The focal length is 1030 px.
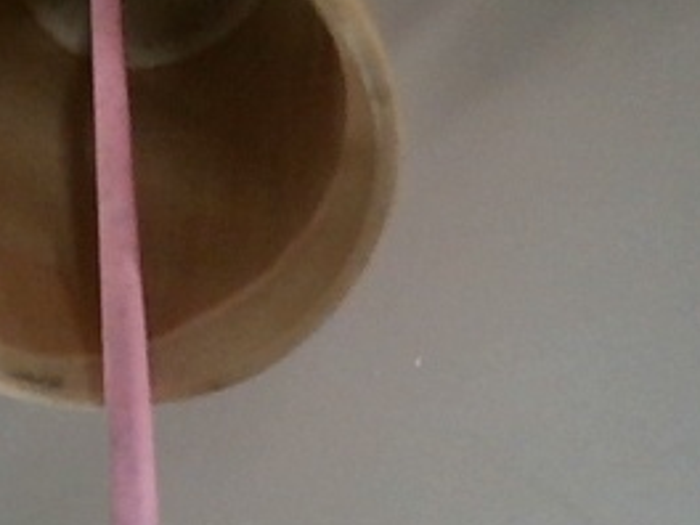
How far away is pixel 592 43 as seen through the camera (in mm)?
273

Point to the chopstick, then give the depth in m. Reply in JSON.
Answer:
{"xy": [125, 454], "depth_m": 0.141}

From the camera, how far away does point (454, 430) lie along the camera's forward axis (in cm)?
35.2

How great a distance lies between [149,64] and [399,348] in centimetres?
12.8

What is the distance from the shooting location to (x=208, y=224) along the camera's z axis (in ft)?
0.608

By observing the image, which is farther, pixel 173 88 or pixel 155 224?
pixel 173 88

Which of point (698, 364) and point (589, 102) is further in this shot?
point (698, 364)

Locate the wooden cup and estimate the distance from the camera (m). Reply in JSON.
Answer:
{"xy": [226, 178], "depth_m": 0.194}

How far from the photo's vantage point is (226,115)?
215 mm

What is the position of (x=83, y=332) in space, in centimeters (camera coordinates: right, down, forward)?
(-4.4, 1.2, 16.7)

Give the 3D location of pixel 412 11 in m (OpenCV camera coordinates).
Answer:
(0.015, -0.063, 0.262)

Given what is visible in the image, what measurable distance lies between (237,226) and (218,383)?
33 millimetres

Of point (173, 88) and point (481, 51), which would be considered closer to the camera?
point (173, 88)

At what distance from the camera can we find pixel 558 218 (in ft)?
1.000

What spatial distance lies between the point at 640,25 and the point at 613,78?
0.049 ft

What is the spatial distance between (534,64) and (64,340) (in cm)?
15.9

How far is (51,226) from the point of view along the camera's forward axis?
18.4 centimetres

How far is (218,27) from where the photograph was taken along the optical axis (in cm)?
24.5

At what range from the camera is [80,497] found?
0.354 m
